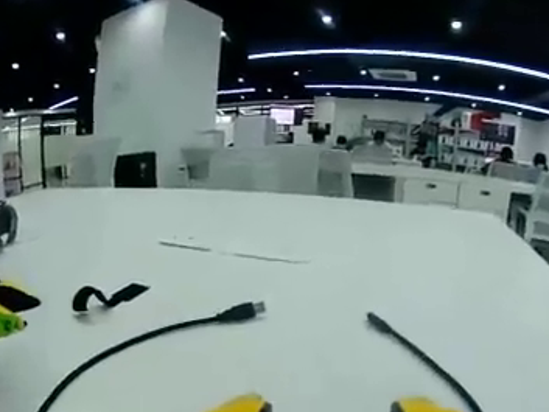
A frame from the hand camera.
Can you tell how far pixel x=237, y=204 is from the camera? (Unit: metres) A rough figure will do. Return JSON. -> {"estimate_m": 1.0}
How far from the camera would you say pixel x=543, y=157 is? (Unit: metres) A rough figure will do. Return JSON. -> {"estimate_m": 3.7}
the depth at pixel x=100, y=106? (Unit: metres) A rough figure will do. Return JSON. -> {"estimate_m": 3.1}
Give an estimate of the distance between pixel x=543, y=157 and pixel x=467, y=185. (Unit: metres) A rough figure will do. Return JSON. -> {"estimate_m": 3.1}
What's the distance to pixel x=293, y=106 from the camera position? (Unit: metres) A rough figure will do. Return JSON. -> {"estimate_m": 5.7}
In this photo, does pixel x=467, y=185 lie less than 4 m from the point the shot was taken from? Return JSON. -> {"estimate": true}
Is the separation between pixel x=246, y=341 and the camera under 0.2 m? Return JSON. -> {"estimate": false}
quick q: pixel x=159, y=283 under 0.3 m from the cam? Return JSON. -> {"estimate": false}
